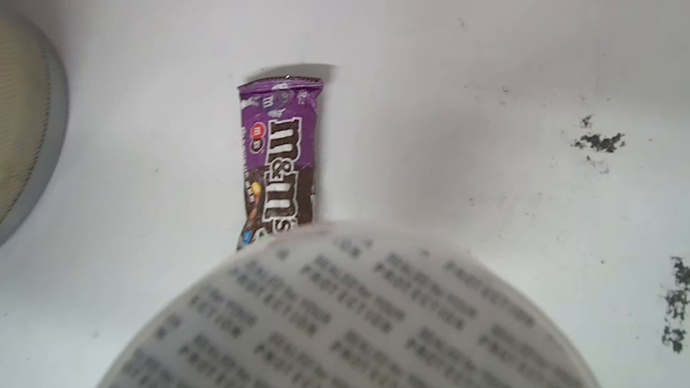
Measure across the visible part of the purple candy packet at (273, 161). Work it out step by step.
Physical span: about 4.7 cm
Endpoints: (243, 161), (314, 162)
Span in pixels = sqrt((314 - 243)^2 + (162 - 161)^2) = 71 px
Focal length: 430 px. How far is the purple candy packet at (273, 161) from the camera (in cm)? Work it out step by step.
Depth = focal length * physical span / span in pixels = 430 * 4.7 / 71 = 28.5 cm
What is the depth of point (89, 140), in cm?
32.6
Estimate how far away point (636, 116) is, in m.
0.269
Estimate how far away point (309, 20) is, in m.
0.322
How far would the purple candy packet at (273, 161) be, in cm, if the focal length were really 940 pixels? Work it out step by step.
Depth = focal length * physical span / span in pixels = 940 * 4.7 / 71 = 62.2 cm
